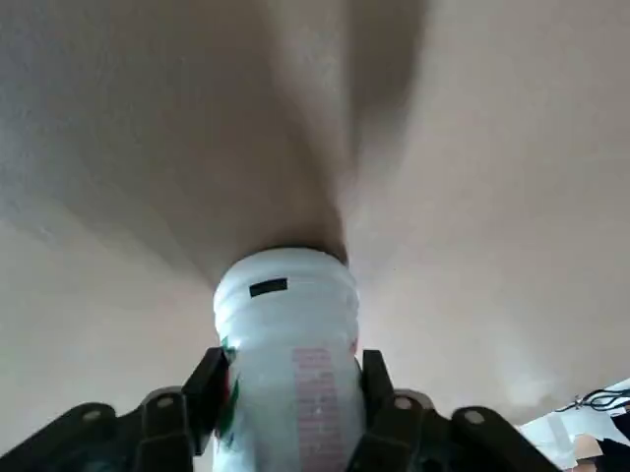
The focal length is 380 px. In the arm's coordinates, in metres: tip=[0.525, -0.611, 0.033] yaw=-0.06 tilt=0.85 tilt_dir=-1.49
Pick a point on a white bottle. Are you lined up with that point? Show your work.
White bottle: pixel (285, 302)
Going straight down, the gripper lands at: (286, 284)
Error right in the image ≈ 0.000 m
Error up in the image ≈ 0.032 m (measured in the arm's xy plane; from this camera angle, the point appears below the landing spot)
Image right, in the arm's axes = (cos(yaw), sin(yaw)) = (cos(-0.06), sin(-0.06)) = (0.998, -0.060)
Image up, in the arm's axes = (-sin(yaw), cos(yaw)) = (0.060, 0.998)
Move = error right × image right + error up × image up = 0.000 × (0.998, -0.060) + 0.032 × (0.060, 0.998) = (0.002, 0.032) m
New position = tip + move = (0.525, -0.611) + (0.002, 0.032) = (0.527, -0.579) m
Length of the move = √(0.002² + 0.032²) = 0.032 m
Lined up (within 0.02 m)? 0.032 ≥ 0.02, so no
